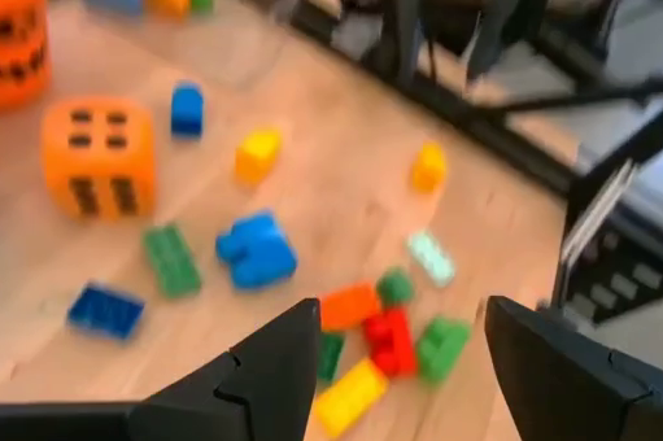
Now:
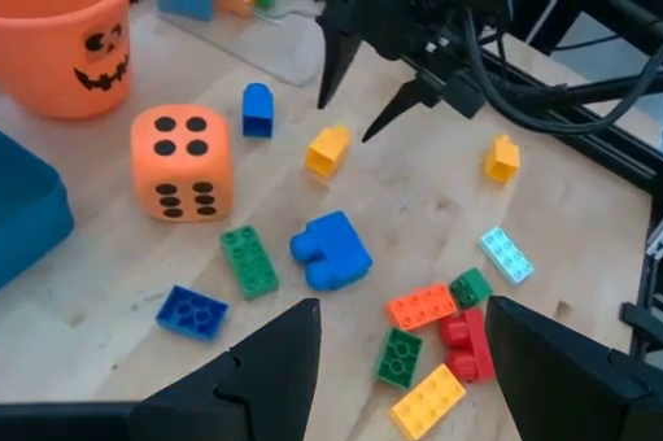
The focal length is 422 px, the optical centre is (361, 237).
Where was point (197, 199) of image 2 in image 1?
[116, 194]
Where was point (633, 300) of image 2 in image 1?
[548, 301]
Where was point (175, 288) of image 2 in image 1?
[89, 287]
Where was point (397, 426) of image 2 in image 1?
[319, 422]
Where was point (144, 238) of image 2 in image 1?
[57, 235]
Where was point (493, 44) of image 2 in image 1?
[425, 56]
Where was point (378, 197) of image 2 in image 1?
[308, 199]
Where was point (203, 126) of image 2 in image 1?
[124, 121]
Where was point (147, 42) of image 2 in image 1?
[69, 34]
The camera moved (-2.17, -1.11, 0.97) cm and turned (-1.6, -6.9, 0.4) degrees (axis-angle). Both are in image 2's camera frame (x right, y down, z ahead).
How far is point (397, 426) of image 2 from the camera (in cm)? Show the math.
Same point in image 1: (319, 422)
Lens distortion: small
With the camera's turn undone = (319, 422) rotated by (1.6, 6.9, -0.4) degrees = (371, 407)
Disparity in x = 371 − 397 = -26 px
Pixels from centre = 371 − 361 = 10 px
Depth = (focal length × move right − pixels from centre × move ahead) / disparity = (422 × (-2.17) − 10 × 0.97) / (-26) = (-915.74 − 9.7) / (-26) = -925.44 / (-26) = 35.6 cm
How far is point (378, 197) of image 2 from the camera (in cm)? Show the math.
Same point in image 1: (308, 199)
Lens distortion: small
With the camera's turn undone = (308, 199) rotated by (1.6, 6.9, -0.4) degrees = (359, 188)
Disparity in x = 359 − 378 = -19 px
Pixels from centre = 359 − 361 = -2 px
Depth = (focal length × move right − pixels from centre × move ahead) / disparity = (422 × (-2.17) − (-2) × 0.97) / (-19) = (-915.74 − (-1.94)) / (-19) = -913.8 / (-19) = 48.1 cm
